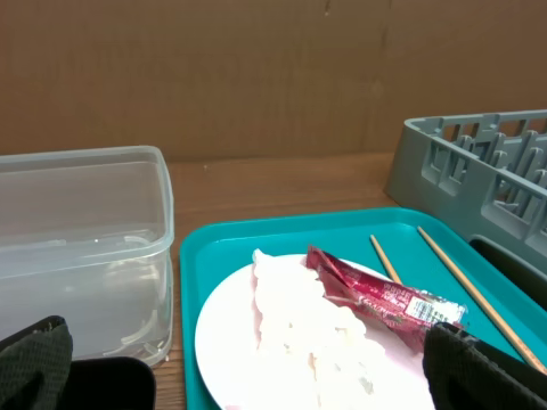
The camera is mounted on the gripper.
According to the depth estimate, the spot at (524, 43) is 637 mm from the camera.
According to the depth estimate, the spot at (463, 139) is 538 mm from the camera.
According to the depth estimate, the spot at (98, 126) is 555 mm from the camera.
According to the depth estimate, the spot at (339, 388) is 240 mm from the camera.
